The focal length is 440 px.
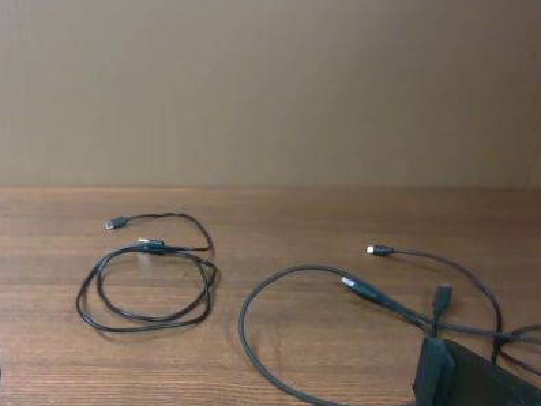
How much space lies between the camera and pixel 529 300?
0.44 m

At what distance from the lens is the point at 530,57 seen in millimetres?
615

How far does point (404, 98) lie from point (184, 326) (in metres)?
0.43

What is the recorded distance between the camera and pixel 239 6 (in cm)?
53.0

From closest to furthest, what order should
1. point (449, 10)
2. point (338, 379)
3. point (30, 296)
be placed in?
point (338, 379)
point (30, 296)
point (449, 10)

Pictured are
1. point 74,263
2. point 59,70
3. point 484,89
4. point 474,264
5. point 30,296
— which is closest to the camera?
point 30,296

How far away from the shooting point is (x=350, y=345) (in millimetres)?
366

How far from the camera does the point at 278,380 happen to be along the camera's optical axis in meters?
0.32

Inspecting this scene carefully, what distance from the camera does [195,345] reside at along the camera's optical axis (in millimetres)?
349

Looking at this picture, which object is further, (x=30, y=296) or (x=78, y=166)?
(x=78, y=166)

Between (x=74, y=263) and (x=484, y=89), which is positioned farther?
(x=484, y=89)

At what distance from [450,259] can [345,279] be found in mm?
131

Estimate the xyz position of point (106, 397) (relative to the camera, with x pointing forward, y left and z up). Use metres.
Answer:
(0.297, 0.114, -0.135)

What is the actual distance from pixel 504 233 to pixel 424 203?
10.1cm

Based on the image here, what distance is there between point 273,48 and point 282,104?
0.07 m

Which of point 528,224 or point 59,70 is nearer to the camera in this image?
point 59,70

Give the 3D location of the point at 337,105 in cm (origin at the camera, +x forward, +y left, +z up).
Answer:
(60.7, -8.8, 13.1)

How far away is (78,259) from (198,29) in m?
0.31

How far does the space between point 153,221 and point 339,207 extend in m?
0.24

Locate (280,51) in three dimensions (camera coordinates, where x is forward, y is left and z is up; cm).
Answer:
(56.3, -1.1, 19.3)

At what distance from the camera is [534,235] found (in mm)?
561

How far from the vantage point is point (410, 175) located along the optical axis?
672 mm

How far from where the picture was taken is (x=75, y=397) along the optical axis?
294 mm
